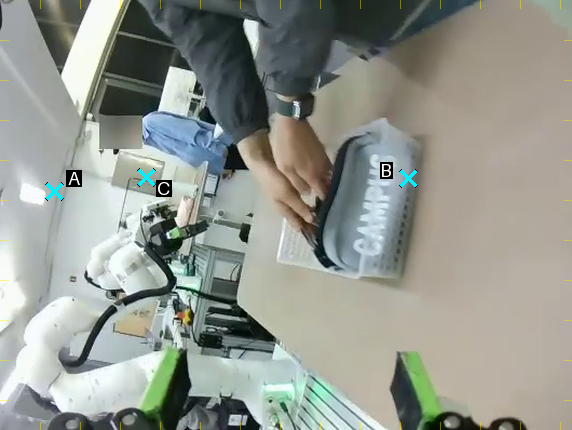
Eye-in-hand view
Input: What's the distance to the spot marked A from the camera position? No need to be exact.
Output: 4.8 meters or so.
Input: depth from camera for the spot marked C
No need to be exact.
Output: 5.9 meters from the camera.
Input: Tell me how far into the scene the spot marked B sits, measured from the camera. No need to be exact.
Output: Estimated at 0.5 meters.
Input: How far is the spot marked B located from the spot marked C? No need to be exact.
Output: About 6.0 meters apart.
